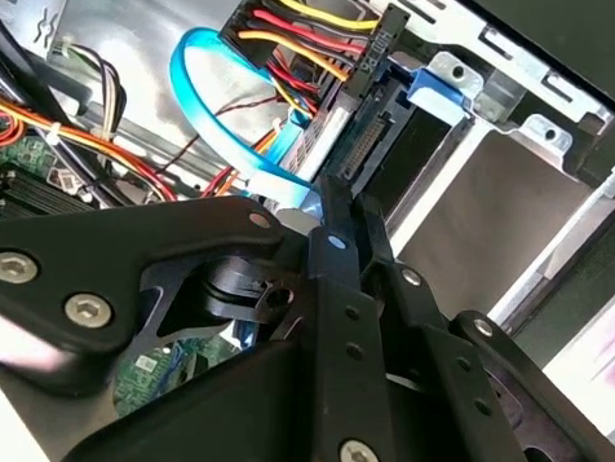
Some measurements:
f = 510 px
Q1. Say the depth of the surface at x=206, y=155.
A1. 32.0 centimetres.

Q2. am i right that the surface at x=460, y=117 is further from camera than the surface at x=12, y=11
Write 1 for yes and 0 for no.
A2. 0

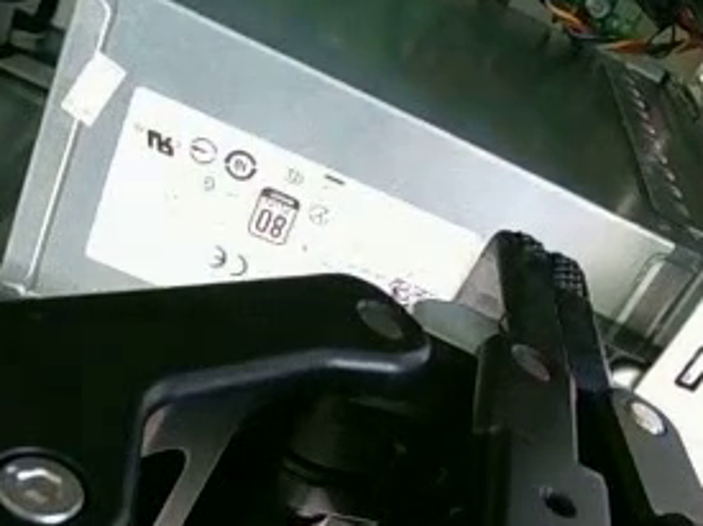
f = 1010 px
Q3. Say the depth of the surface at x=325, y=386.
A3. 10.4 centimetres.

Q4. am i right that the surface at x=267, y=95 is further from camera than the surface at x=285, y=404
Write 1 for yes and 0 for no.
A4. 1

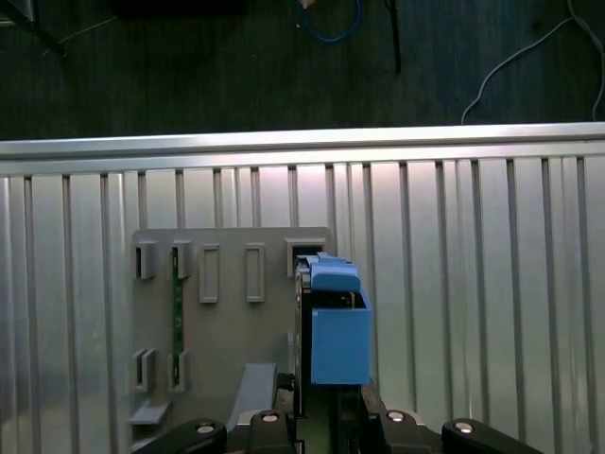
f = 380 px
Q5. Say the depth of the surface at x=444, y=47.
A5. 124.3 centimetres.

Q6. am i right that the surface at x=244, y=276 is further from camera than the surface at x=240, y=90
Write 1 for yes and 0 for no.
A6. 0

